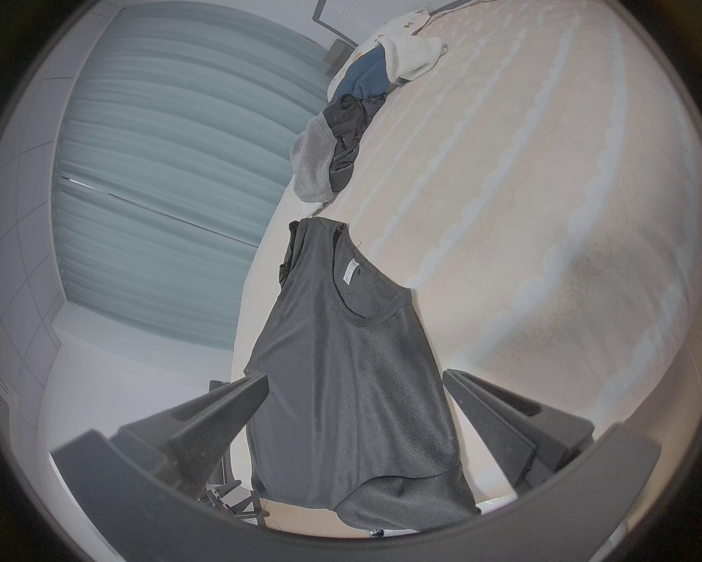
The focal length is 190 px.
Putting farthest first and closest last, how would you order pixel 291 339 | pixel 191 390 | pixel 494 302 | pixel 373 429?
1. pixel 191 390
2. pixel 291 339
3. pixel 373 429
4. pixel 494 302

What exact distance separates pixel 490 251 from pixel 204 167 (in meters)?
1.754

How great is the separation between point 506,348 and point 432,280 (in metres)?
0.077

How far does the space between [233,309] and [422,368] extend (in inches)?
91.13

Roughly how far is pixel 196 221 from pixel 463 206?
1.856 meters

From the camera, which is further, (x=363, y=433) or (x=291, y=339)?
(x=291, y=339)

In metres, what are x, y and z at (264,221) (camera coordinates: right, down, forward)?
(-0.732, -0.512, 1.494)

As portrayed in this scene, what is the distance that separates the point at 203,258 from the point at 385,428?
78.00 inches

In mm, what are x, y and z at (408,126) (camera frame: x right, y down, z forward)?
(91, -241, 237)

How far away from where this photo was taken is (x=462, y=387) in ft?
0.226

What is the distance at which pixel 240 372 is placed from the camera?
0.770m

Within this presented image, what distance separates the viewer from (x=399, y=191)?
0.215 metres

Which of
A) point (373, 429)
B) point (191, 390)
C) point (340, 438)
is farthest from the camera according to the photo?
point (191, 390)

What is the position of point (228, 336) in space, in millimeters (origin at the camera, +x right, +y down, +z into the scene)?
(-1606, 721, 2188)

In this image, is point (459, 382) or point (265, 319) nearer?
point (459, 382)

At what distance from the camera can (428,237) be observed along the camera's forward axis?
16.5 centimetres

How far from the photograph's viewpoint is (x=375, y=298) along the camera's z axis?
0.196m

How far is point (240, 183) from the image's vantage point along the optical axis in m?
1.253

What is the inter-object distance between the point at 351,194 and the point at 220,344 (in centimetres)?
282.1

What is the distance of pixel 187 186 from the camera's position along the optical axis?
1.096 metres

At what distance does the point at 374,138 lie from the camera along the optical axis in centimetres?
31.8

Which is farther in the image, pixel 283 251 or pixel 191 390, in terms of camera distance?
pixel 191 390

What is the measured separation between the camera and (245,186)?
4.206ft
